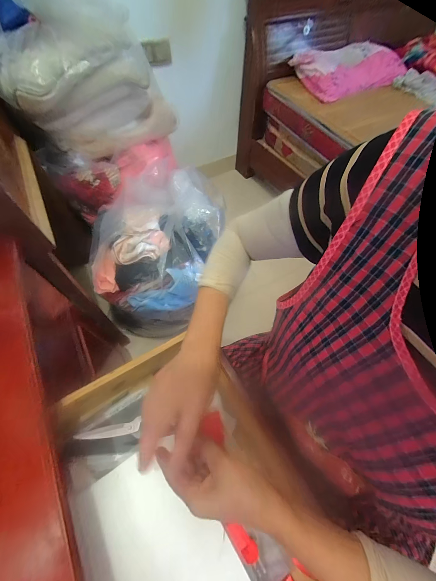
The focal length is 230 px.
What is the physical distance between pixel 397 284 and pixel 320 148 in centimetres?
130.0

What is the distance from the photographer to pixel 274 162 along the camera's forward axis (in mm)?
1595

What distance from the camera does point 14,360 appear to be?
592mm

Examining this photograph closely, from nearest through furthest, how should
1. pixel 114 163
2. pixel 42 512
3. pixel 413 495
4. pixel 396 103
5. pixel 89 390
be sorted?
1. pixel 413 495
2. pixel 89 390
3. pixel 42 512
4. pixel 114 163
5. pixel 396 103

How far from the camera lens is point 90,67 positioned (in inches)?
25.86

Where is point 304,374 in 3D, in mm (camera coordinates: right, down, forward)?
(97, 95, 262)

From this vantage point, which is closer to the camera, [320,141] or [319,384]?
[319,384]

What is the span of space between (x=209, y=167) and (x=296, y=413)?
4.911 ft

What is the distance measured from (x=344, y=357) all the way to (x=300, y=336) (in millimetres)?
56

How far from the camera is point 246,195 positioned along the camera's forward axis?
1.788 meters

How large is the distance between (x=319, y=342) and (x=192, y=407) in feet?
0.506

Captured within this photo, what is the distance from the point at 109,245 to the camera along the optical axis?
867 millimetres

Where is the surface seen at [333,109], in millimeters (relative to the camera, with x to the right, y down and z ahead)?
(526, -823, 1065)

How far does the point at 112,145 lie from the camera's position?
913 millimetres

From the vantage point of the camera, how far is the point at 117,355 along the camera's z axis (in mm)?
957

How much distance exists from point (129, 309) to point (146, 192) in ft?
1.462

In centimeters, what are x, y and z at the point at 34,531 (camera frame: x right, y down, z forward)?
(-39.4, 51.7, 50.0)

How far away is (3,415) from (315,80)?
1.676 m

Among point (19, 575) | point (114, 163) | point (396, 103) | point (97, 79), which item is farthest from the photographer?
point (396, 103)

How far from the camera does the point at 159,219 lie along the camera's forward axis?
2.754 ft

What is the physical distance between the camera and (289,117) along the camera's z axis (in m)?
1.092

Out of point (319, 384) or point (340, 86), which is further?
point (340, 86)
